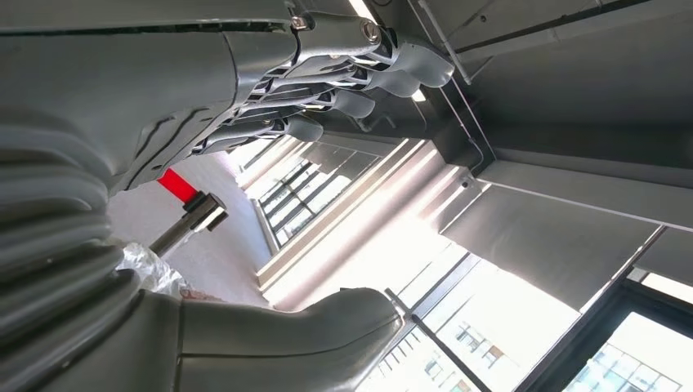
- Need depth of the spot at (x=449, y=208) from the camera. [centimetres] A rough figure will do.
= 308
